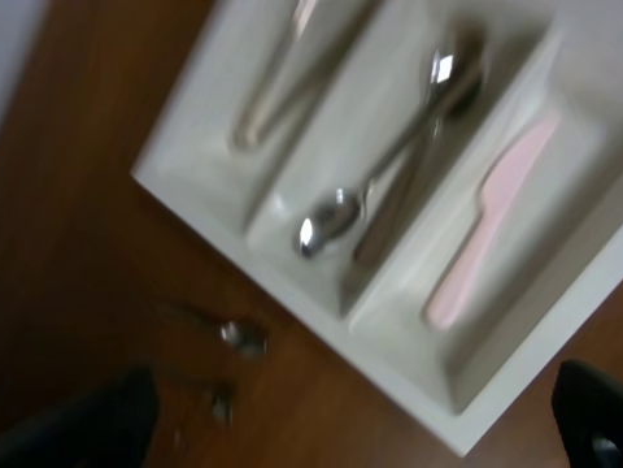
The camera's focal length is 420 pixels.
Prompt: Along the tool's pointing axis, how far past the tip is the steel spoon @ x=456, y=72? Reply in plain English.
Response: The along-axis distance from the fingertips to the steel spoon @ x=456, y=72 works out to 10.2 in.

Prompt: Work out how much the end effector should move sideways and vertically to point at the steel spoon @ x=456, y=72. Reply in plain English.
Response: Before approaching the steel spoon @ x=456, y=72, the arm must first move 2.8 in to the right and 1.7 in up.

